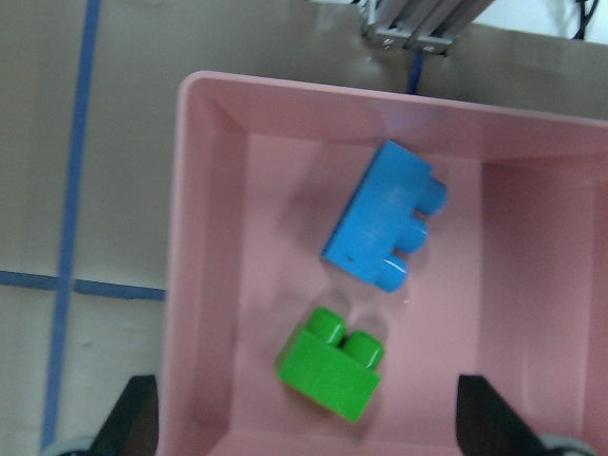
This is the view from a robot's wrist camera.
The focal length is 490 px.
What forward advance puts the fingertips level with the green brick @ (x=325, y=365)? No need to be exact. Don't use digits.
nineteen centimetres
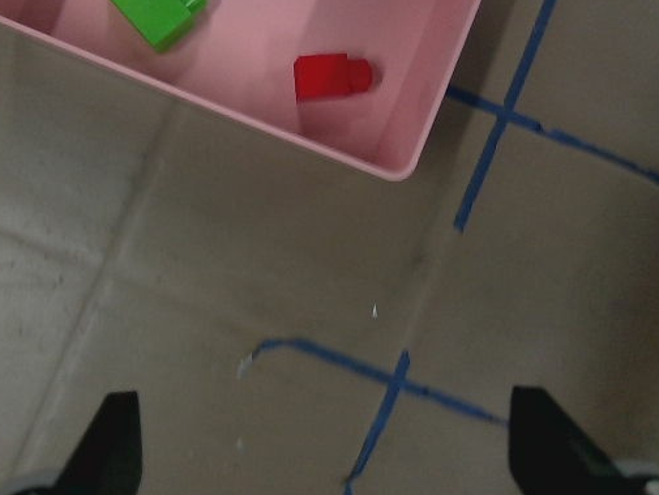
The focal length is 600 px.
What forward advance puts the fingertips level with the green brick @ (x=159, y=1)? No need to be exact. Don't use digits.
thirty-one centimetres
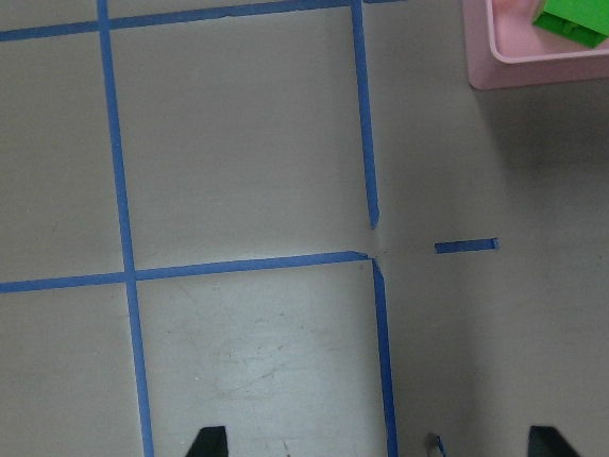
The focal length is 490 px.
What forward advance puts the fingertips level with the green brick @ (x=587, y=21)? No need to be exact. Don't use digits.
twenty-nine centimetres
